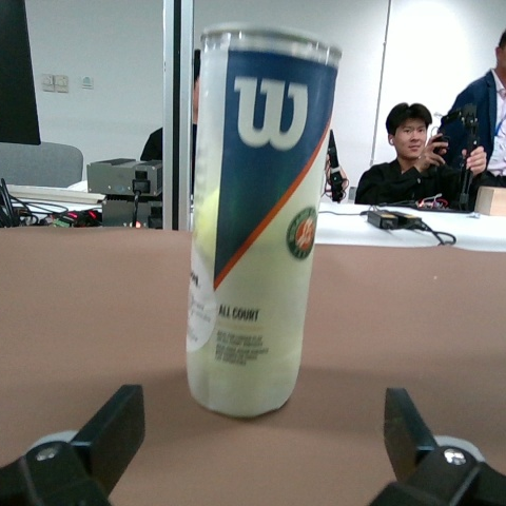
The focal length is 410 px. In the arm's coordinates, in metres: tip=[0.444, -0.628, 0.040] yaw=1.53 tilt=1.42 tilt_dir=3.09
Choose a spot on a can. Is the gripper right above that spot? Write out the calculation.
Can: pixel (256, 232)
Going straight down, the gripper lands: below the image
Offset right in the image ≈ -0.012 m
Offset up in the image ≈ 0.066 m
Image right, in the arm's axes = (cos(yaw), sin(yaw)) = (cos(1.53), sin(1.53)) = (0.041, 0.999)
Image up, in the arm's axes = (-sin(yaw), cos(yaw)) = (-0.999, 0.041)
Move = offset right * image right + offset up * image up = -0.012 * (0.041, 0.999) + 0.066 * (-0.999, 0.041) = (-0.066, -0.009) m
Target = tip + move = (0.444, -0.628) + (-0.066, -0.009) = (0.378, -0.637) m
Distance to move = sqrt((-0.066)^2 + (-0.009)^2) = 0.067 m
Lined up (within 0.02 m)? 0.067 >= 0.02, so no
